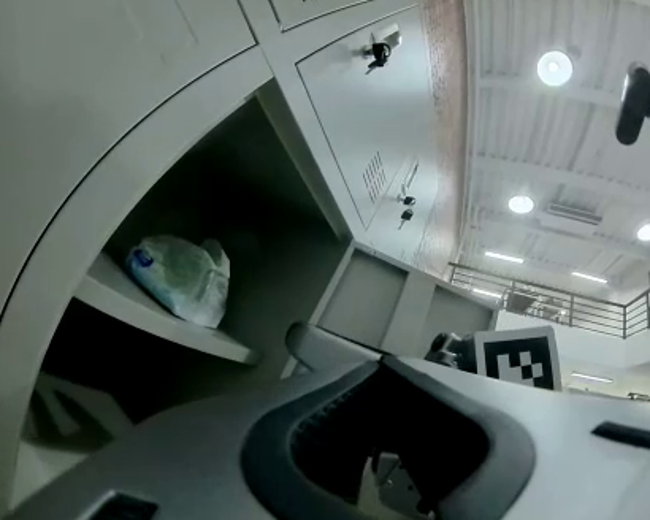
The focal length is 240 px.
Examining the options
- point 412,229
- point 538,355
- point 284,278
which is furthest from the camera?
point 412,229

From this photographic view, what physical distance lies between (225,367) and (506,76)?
4.22 m

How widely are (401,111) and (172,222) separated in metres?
0.54

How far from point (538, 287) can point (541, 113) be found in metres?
3.58

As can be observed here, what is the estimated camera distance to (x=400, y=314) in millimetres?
321

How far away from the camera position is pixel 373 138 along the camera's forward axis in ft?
1.09

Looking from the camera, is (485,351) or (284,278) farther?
(284,278)

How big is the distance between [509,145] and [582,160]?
1.29 meters

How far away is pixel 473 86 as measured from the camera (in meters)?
2.58

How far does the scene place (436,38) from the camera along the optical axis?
54.10 inches

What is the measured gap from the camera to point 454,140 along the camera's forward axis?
102.05 inches

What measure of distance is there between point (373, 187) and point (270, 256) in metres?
0.21

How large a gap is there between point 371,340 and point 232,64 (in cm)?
33.7

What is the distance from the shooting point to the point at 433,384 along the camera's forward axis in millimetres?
73

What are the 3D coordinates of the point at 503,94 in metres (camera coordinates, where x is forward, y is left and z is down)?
(2.438, -2.549, -2.498)

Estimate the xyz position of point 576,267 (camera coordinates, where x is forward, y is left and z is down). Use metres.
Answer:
(3.686, -5.743, 0.280)

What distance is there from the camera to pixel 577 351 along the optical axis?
110.76 inches

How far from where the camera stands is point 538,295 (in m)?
3.75

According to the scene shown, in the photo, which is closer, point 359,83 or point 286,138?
point 286,138

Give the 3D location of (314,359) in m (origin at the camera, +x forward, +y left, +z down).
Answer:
(0.162, 0.009, 0.068)

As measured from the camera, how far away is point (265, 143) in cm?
26.0

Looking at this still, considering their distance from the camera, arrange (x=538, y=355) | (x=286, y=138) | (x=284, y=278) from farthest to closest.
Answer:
(x=284, y=278) > (x=286, y=138) > (x=538, y=355)

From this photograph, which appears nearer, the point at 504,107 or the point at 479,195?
the point at 504,107
